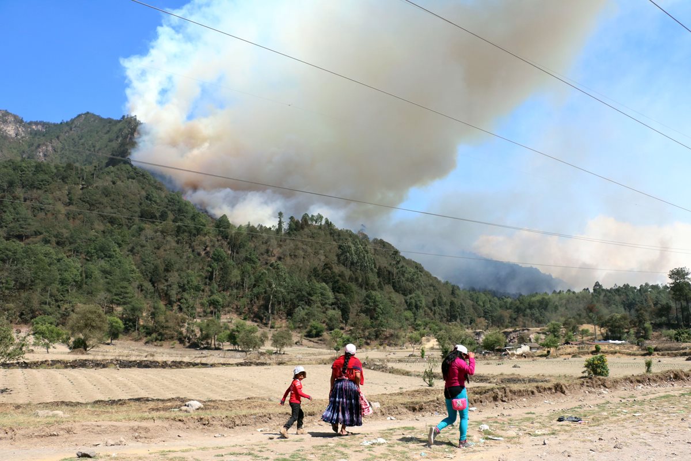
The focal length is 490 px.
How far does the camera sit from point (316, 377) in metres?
39.4

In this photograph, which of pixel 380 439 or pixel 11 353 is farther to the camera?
pixel 11 353

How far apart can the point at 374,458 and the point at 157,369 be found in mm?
41553

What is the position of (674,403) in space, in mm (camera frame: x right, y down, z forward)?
(11135, 5865, 16672)

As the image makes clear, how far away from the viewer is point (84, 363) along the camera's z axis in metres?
45.4

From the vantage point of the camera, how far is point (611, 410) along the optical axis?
50.3ft

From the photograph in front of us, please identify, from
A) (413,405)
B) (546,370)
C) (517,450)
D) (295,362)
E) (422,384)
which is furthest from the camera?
(295,362)

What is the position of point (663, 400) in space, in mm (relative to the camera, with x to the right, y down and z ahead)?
(11430, 6124, 17703)

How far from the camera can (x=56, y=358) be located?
5028cm

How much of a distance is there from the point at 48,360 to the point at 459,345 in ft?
157

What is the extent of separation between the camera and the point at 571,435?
35.5ft

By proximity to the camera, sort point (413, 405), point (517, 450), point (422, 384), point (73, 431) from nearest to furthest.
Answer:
point (517, 450) → point (73, 431) → point (413, 405) → point (422, 384)

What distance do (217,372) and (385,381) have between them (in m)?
15.4

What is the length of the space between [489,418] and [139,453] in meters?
9.80

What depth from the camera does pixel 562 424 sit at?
1266cm

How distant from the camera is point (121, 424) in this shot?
39.7 feet

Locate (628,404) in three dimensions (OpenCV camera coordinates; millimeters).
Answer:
(9593, 5904, 16672)

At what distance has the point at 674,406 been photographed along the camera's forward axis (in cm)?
1586

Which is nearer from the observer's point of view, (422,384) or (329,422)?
(329,422)

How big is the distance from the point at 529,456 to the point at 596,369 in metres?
27.4

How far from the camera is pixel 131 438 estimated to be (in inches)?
426

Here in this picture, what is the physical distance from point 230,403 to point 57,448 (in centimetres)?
959

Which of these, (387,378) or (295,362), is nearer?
(387,378)
